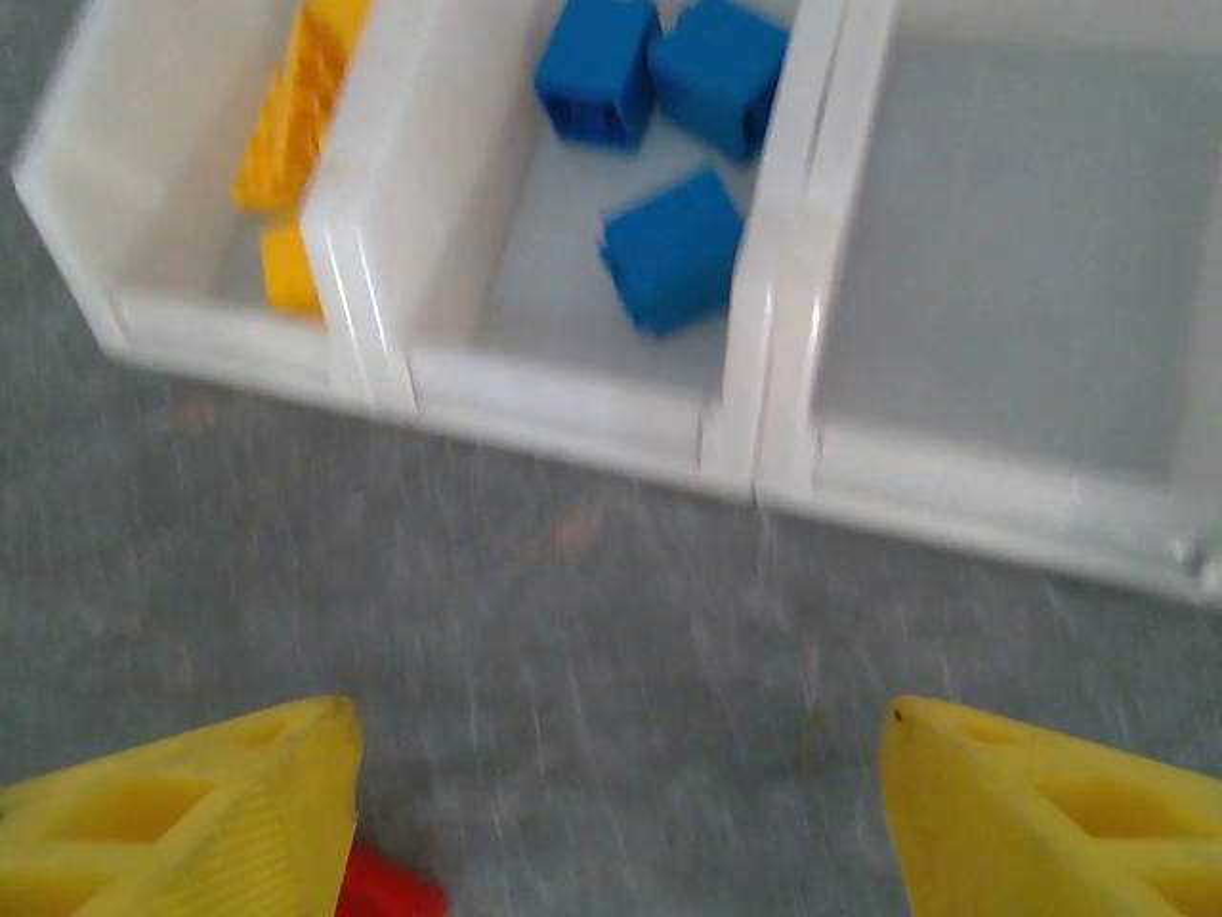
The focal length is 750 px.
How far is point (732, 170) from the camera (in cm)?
25.8
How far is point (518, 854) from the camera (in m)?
0.230
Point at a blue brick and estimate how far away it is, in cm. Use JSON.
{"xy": [673, 247], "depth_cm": 22.3}
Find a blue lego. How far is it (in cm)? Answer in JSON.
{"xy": [592, 77], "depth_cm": 24.2}
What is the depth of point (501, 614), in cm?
24.8
